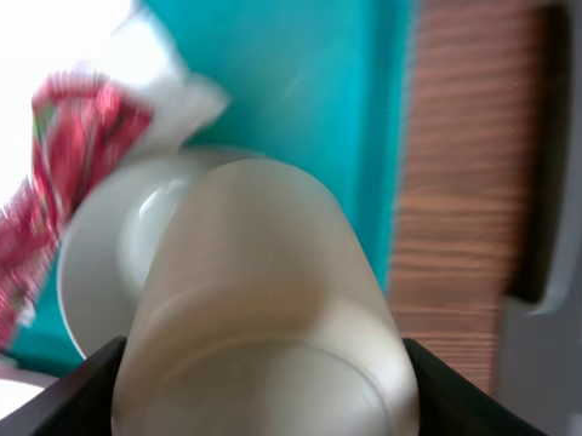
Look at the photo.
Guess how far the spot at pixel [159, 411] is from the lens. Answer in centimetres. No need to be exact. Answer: 7
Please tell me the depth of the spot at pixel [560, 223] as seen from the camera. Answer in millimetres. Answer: 204
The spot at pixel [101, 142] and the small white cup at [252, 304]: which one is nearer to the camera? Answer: small white cup at [252, 304]
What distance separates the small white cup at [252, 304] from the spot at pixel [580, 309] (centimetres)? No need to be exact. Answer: 19
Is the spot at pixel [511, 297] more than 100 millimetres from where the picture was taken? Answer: Yes
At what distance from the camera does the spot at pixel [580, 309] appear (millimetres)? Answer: 198
